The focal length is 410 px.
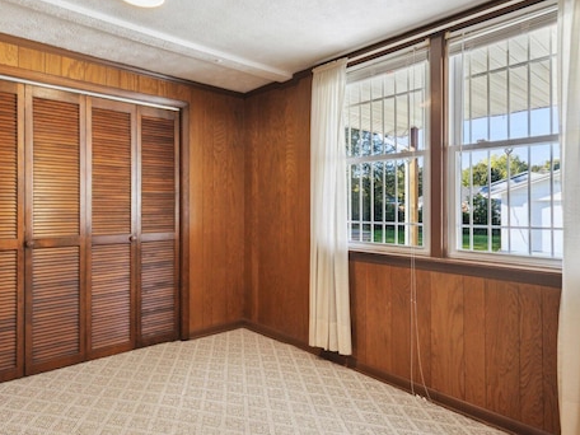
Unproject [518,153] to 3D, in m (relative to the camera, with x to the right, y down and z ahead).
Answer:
(1.38, -0.39, 2.47)

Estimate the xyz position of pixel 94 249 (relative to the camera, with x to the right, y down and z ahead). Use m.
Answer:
(-1.64, 0.27, 3.39)

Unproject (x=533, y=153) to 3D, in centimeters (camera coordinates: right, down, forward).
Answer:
(144, -38, 242)

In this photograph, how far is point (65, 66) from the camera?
3.20 m

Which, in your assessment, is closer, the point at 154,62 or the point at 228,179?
the point at 154,62

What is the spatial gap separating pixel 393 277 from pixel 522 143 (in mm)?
1230

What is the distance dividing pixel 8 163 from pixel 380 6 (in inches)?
111

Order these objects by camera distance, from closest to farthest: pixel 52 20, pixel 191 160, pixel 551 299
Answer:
pixel 551 299 → pixel 52 20 → pixel 191 160

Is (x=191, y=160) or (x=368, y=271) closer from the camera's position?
(x=368, y=271)

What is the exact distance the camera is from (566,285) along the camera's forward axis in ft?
6.78

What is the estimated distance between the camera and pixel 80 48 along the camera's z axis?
3.15 m

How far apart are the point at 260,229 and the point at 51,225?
191cm

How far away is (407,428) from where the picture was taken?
2406 mm

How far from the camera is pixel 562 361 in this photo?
2.08 metres

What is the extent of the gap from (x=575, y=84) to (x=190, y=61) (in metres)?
2.74

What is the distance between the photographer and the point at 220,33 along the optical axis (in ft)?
9.67

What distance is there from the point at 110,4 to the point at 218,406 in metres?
2.64

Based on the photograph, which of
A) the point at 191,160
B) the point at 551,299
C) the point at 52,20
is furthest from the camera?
the point at 191,160

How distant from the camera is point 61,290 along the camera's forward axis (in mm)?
3210

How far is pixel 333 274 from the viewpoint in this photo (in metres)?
3.32

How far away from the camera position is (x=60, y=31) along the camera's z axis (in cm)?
283

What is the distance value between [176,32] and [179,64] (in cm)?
57

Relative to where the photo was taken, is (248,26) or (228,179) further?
(228,179)
